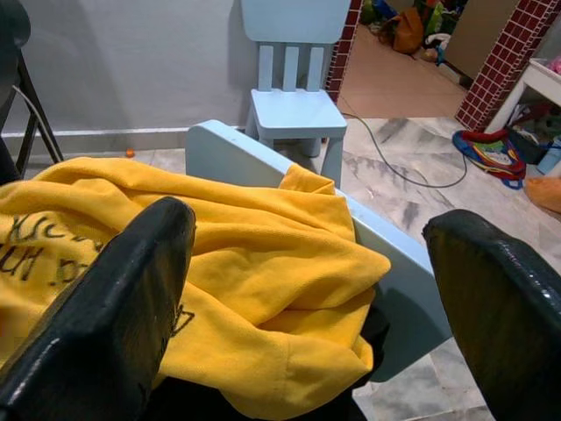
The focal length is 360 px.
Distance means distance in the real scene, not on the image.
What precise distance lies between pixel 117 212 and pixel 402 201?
121.0cm

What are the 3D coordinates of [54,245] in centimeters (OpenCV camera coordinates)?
(-14.2, 2.3, 22.6)

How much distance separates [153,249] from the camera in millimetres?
71

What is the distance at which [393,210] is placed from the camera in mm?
1272

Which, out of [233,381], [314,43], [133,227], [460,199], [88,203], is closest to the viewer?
[133,227]

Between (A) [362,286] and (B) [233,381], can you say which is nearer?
(B) [233,381]

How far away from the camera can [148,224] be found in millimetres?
80

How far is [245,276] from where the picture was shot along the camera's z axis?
0.818ft

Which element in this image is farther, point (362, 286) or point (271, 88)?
point (271, 88)

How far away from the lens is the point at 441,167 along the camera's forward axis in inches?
58.93

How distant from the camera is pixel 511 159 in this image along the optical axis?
5.129 feet

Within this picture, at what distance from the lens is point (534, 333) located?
0.062 metres

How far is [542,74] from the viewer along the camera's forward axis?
1.440 meters

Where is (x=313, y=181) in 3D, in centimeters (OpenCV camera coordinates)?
(3.4, -2.6, 34.7)

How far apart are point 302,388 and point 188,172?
32.7cm

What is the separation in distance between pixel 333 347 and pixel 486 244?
175mm

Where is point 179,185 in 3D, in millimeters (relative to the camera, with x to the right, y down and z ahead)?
(-78, -18, 280)

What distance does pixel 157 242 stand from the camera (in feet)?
0.242

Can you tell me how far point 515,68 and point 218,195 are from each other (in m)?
1.719

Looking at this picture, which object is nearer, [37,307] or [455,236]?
[455,236]

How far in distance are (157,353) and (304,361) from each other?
16.0cm

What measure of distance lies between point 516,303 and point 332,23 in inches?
49.10

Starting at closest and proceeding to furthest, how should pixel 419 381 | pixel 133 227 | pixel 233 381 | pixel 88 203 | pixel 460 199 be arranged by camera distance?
1. pixel 133 227
2. pixel 233 381
3. pixel 88 203
4. pixel 419 381
5. pixel 460 199
